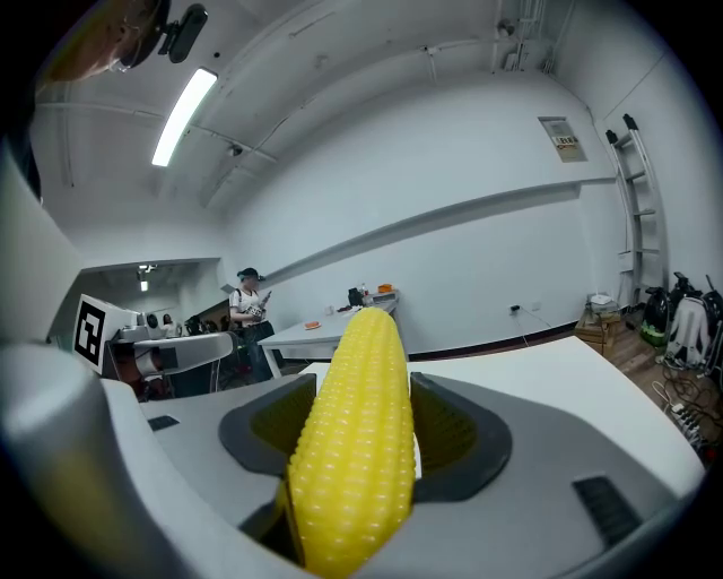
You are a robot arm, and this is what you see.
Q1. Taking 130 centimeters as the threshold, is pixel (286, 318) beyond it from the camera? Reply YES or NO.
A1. YES

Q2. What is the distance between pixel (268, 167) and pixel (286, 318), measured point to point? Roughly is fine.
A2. approx. 230 centimeters

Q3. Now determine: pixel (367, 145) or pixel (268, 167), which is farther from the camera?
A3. pixel (268, 167)

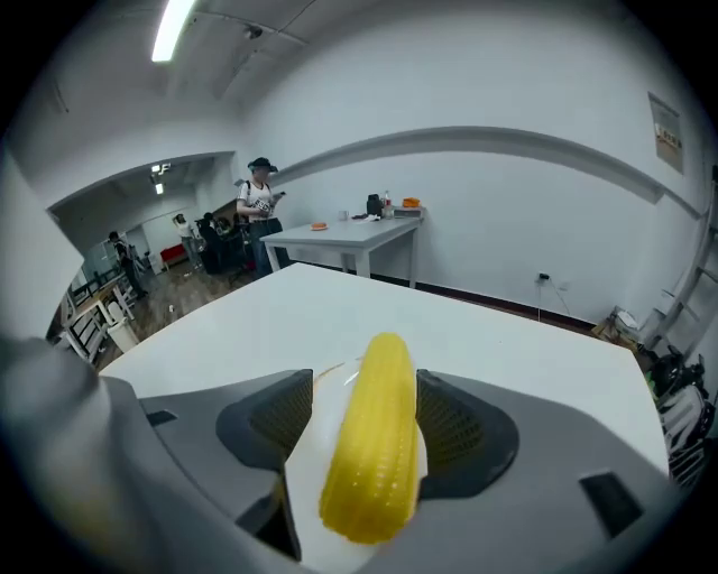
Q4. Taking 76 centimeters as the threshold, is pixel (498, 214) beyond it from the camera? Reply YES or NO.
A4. YES

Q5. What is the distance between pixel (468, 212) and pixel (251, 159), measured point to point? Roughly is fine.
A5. approx. 313 centimeters

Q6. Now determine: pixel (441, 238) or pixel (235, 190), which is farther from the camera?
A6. pixel (235, 190)

